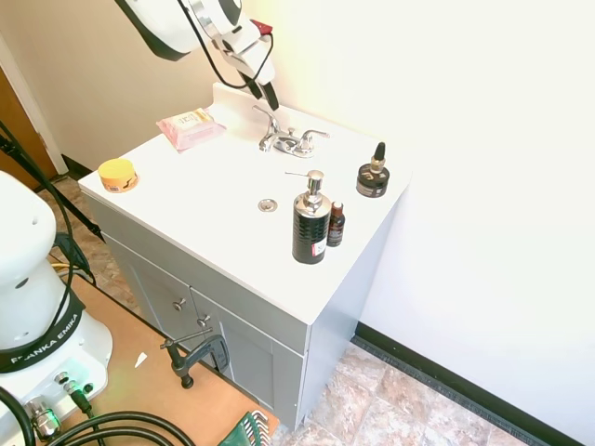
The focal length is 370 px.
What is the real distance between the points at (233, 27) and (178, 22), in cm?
13.3
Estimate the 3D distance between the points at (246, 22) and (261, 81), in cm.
11.0
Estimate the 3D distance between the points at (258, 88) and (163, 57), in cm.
28.6
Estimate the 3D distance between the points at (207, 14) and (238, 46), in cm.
9.9
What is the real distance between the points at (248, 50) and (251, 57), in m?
0.013
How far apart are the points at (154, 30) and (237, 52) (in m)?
0.155
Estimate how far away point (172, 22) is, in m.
0.617
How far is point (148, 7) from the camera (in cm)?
59.8
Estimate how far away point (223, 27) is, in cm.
64.0
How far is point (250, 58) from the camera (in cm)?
71.8
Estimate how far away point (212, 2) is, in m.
0.600
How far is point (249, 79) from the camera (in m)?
0.879
